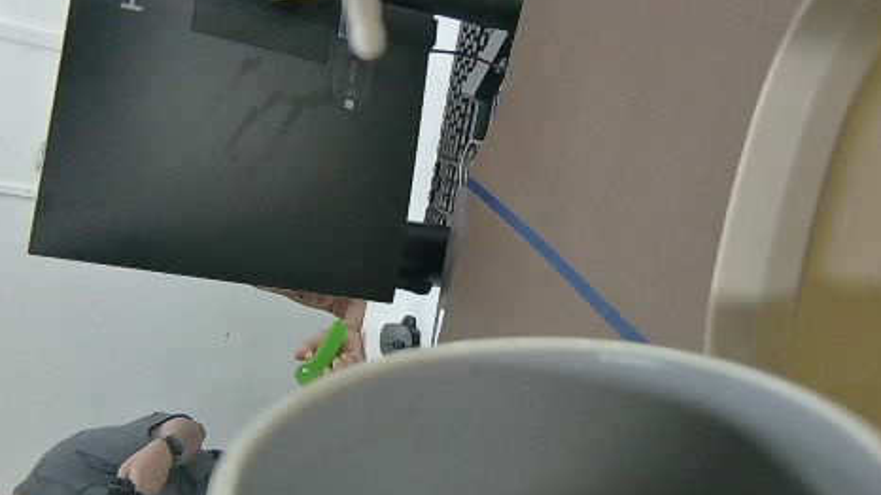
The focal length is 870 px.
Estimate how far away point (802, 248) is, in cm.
17.9
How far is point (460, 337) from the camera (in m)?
0.732
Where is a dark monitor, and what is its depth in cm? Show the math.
Location: (227, 148)
Endpoints: (69, 13), (427, 62)
Size in pixels = sqrt((427 - 69)**2 + (62 - 13)**2) = 361 px
Actual size ~ 31.2 cm
Distance = focal length * actual size / size in pixels = 870 * 31.2 / 361 = 75.2 cm
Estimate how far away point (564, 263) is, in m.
0.569
